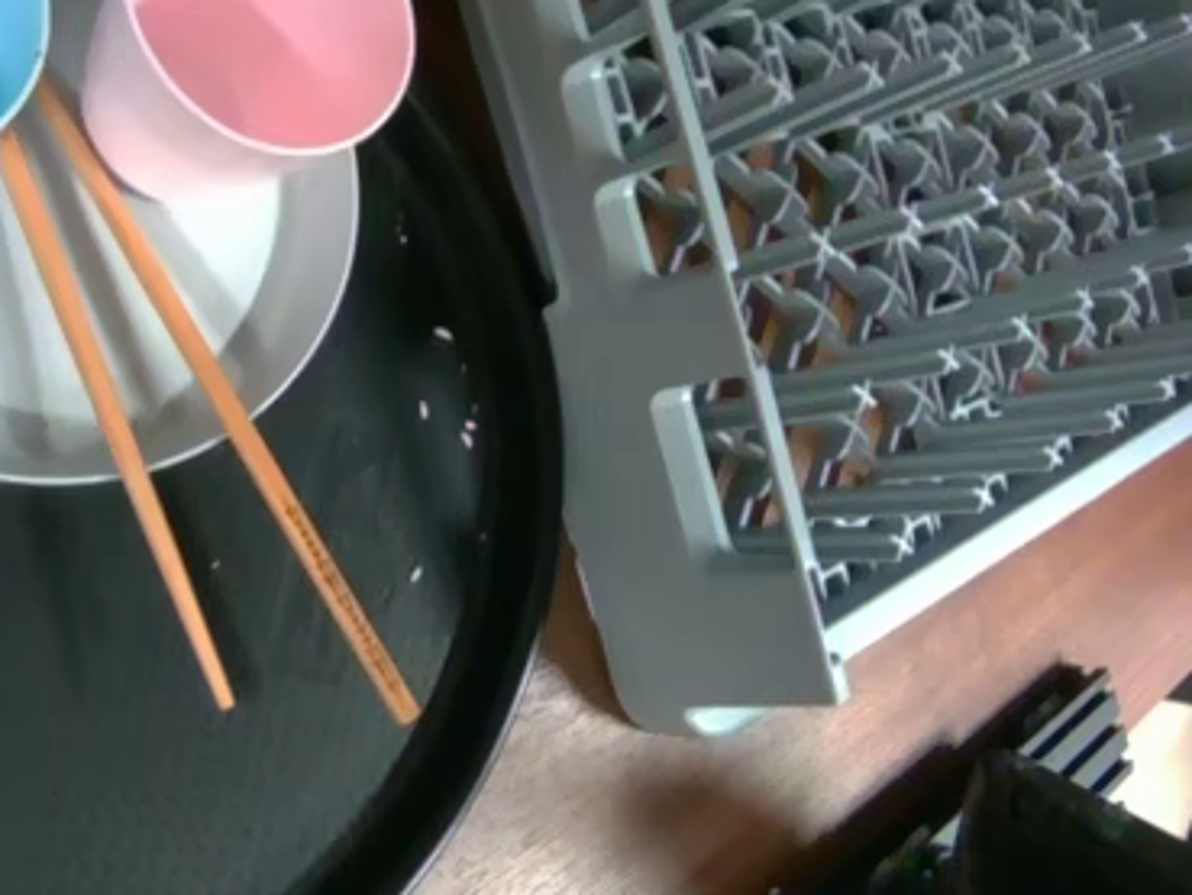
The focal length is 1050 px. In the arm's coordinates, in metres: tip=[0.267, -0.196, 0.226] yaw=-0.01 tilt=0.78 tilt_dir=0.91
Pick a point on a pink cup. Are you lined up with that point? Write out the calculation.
Pink cup: pixel (250, 50)
Where the gripper would land if lowered straight down: (24, 656)
Error right in the picture ≈ 0.048 m
Error up in the picture ≈ 0.180 m
Picture right, in the arm's axes = (cos(yaw), sin(yaw)) = (cos(-0.01), sin(-0.01)) = (1.000, -0.010)
Picture up, in the arm's axes = (-sin(yaw), cos(yaw)) = (0.010, 1.000)
Move = error right × picture right + error up × picture up = 0.048 × (1.000, -0.010) + 0.180 × (0.010, 1.000) = (0.050, 0.180) m
New position = tip + move = (0.267, -0.196) + (0.050, 0.180) = (0.317, -0.016) m
Distance to move = √(0.050² + 0.180²) = 0.187 m
Lined up (within 0.02 m)? 0.187 ≥ 0.02, so no
